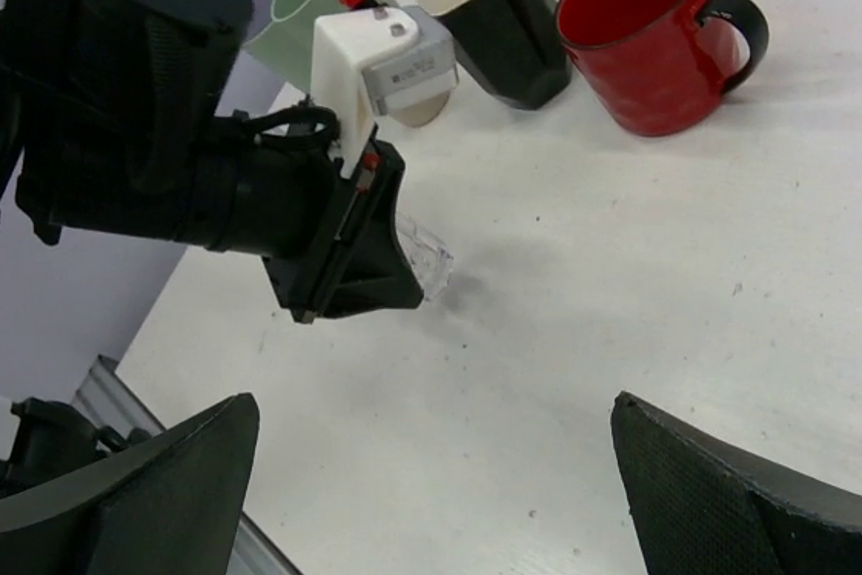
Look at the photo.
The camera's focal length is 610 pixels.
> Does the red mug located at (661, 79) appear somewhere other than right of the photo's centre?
no
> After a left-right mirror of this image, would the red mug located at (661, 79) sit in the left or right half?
left
